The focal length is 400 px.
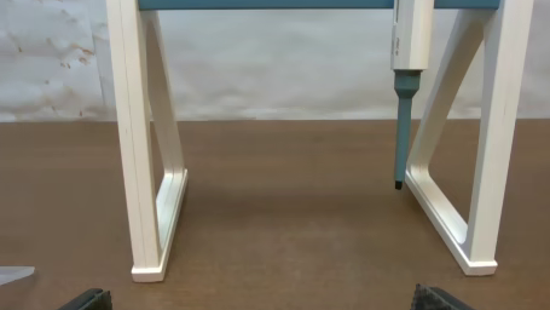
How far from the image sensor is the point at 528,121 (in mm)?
647

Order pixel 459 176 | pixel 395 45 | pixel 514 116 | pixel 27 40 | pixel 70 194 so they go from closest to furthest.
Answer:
pixel 395 45 → pixel 514 116 → pixel 70 194 → pixel 459 176 → pixel 27 40

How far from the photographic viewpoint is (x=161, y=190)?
0.431 meters

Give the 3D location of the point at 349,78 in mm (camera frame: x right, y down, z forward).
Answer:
(116, -119, 625)

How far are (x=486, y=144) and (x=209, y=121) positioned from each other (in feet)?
1.380

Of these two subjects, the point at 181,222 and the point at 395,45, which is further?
the point at 181,222

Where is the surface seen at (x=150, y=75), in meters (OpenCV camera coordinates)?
(-0.115, -0.073, 0.365)

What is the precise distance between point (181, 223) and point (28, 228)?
6.17 inches

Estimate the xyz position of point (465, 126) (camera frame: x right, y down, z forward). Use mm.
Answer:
(300, -44, 635)

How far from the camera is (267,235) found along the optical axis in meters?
0.392

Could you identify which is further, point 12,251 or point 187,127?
point 187,127

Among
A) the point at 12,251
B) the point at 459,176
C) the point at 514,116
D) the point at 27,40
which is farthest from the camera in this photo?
the point at 27,40

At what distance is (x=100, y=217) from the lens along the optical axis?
413 millimetres

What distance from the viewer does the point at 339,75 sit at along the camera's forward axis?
2.043 ft

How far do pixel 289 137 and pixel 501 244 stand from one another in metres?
0.307

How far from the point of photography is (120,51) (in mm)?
286

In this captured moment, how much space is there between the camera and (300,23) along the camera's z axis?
1.931ft

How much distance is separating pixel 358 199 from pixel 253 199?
0.119 meters

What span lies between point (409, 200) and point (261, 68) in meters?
0.300

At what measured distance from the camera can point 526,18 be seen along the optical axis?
296 mm

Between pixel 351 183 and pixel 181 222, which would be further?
pixel 351 183

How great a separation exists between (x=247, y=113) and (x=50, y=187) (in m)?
0.306

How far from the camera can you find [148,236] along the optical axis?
1.061ft
